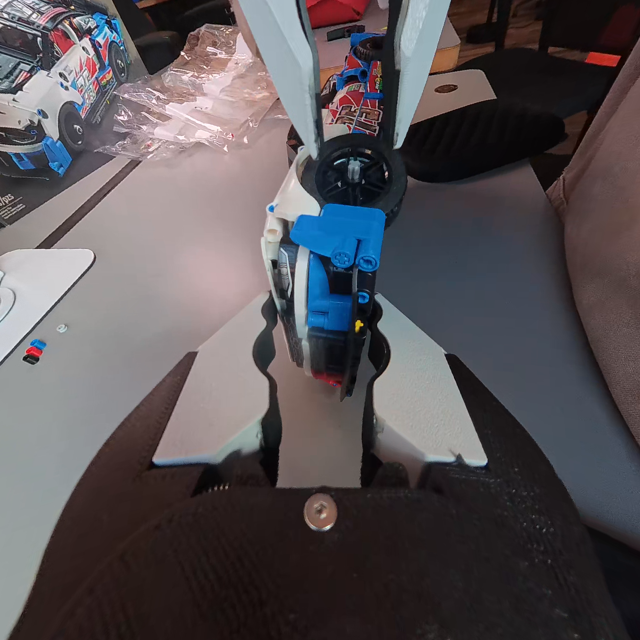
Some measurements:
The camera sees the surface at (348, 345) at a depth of 11.2 cm.
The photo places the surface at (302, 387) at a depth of 19.5 cm.
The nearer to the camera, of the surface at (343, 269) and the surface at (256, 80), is the surface at (343, 269).
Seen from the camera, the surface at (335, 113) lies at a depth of 14.4 cm.
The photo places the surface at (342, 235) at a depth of 9.1 cm.
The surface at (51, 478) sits 18.7 cm from the camera.
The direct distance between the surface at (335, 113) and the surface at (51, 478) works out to 28.5 cm.
